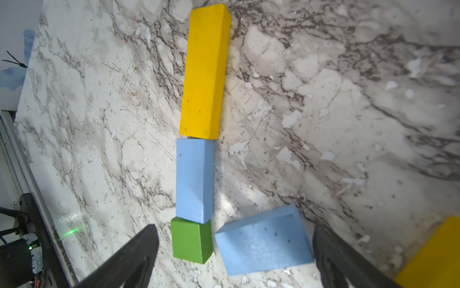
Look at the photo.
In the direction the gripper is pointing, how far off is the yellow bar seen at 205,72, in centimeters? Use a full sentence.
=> The along-axis distance from the fingertips to the yellow bar seen at 205,72 works out to 6.6 cm.
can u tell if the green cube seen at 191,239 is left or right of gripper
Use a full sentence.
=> To bring the tool in line with the green cube seen at 191,239, nudge it left.
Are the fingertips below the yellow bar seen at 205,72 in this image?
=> Yes.
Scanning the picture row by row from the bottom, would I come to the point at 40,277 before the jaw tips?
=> Yes.
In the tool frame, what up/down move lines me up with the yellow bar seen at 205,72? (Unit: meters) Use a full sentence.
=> The up/down move of the end effector in its own frame that lines it up with the yellow bar seen at 205,72 is 0.078 m up.
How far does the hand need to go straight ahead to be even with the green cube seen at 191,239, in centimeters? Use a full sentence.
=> For the fingertips to be even with the green cube seen at 191,239, the arm must advance 2.0 cm.
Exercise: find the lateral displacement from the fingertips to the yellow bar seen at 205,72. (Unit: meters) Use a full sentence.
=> The side-to-side move that centers the gripper on the yellow bar seen at 205,72 is 0.020 m left.
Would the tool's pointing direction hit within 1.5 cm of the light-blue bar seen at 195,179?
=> No.
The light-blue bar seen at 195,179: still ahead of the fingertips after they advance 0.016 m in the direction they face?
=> Yes.
